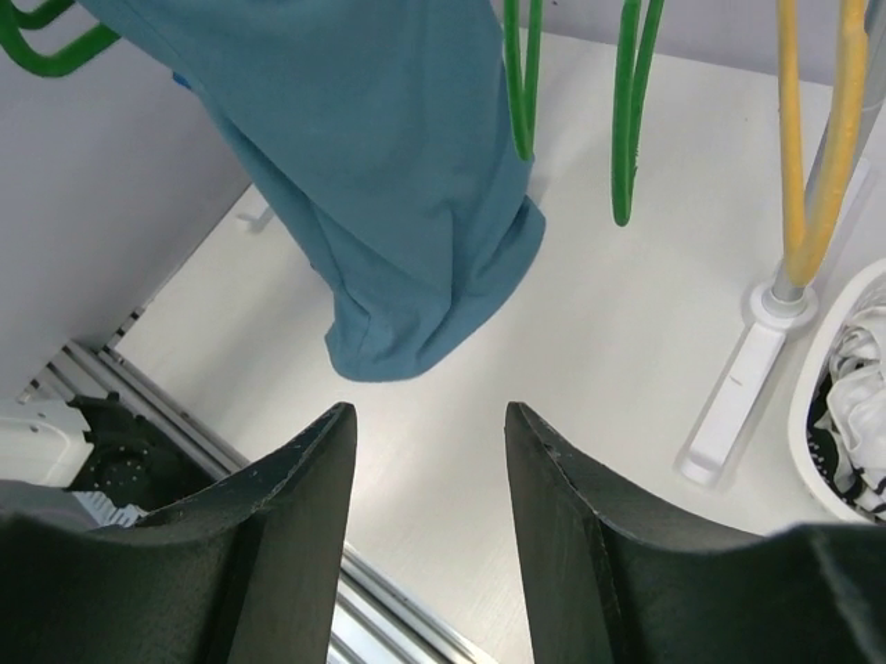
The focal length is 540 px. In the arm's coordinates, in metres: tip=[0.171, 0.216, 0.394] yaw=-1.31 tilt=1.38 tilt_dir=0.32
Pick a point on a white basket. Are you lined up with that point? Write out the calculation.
White basket: pixel (865, 291)
Where the gripper would land if lowered vertically: (551, 562)
Offset right in the image ≈ 0.270 m
Offset up in the image ≈ 0.182 m
Image right, in the arm's axes = (cos(yaw), sin(yaw)) = (cos(-1.31), sin(-1.31)) = (0.258, -0.966)
Image up, in the arm's axes = (-sin(yaw), cos(yaw)) = (0.966, 0.258)
Move = offset right × image right + offset up × image up = 0.270 × (0.258, -0.966) + 0.182 × (0.966, 0.258) = (0.245, -0.214) m
New position = tip + move = (0.171, 0.216) + (0.245, -0.214) = (0.416, 0.002) m
Length of the move = √(0.245² + (-0.214)²) = 0.325 m
Lined up (within 0.02 m)? 0.325 ≥ 0.02, so no
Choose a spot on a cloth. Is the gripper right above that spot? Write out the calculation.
Cloth: pixel (362, 111)
Where the gripper would land if lowered vertically: (551, 562)
Offset right in the image ≈ -0.101 m
Offset up in the image ≈ 0.318 m
Image right, in the arm's axes = (cos(yaw), sin(yaw)) = (cos(-1.31), sin(-1.31)) = (0.258, -0.966)
Image up, in the arm's axes = (-sin(yaw), cos(yaw)) = (0.966, 0.258)
Move = offset right × image right + offset up × image up = -0.101 × (0.258, -0.966) + 0.318 × (0.966, 0.258) = (0.281, 0.180) m
New position = tip + move = (0.171, 0.216) + (0.281, 0.180) = (0.452, 0.396) m
Length of the move = √(0.281² + 0.180²) = 0.334 m
Lined up (within 0.02 m)? 0.334 ≥ 0.02, so no
